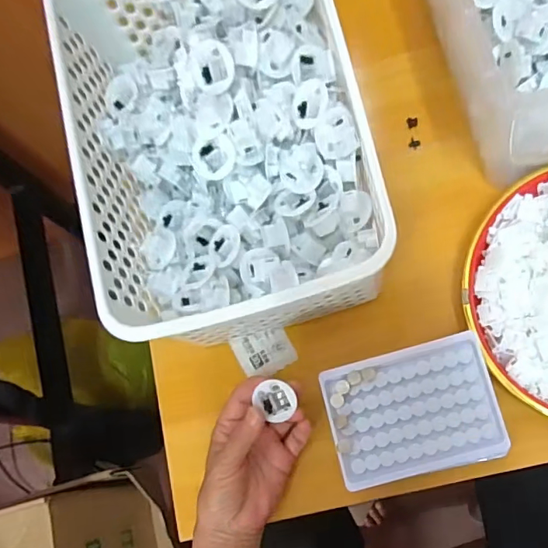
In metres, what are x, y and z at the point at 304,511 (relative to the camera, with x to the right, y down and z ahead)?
(0.026, 0.210, 0.396)

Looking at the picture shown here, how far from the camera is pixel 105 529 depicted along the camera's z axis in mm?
486

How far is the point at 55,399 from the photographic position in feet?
2.29

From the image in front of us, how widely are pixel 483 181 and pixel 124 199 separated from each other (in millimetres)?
304

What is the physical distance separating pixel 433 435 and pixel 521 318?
0.383 feet

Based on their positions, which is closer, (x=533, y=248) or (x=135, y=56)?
(x=533, y=248)

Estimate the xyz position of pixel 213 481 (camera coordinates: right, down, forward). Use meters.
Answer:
(-0.045, 0.159, 0.358)

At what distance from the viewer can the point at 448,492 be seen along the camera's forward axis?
28.19 inches

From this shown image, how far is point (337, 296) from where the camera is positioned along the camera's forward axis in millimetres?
371

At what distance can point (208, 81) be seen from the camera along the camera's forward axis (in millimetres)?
416

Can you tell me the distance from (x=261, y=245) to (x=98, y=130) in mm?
158

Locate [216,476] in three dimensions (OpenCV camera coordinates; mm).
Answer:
(-42, 154, 357)

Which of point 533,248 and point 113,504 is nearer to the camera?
point 533,248

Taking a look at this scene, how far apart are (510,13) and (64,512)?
0.57 meters

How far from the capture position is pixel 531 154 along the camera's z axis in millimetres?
393

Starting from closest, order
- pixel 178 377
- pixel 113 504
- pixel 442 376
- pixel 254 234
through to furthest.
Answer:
1. pixel 442 376
2. pixel 254 234
3. pixel 178 377
4. pixel 113 504

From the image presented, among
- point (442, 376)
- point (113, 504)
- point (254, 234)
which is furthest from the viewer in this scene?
point (113, 504)

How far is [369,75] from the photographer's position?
0.50m

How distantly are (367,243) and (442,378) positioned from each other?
0.388 ft

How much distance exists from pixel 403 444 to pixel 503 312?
13.3cm

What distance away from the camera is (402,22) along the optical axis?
509 mm

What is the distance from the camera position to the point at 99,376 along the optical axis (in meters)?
0.87
